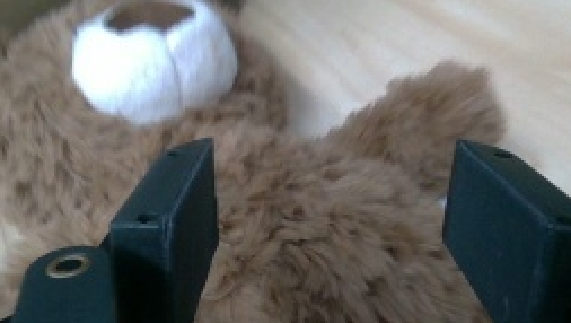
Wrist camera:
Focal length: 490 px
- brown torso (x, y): (337, 269)
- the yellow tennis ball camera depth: Not in frame.
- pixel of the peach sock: Not in the image.
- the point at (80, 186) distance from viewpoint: 18.9 cm.
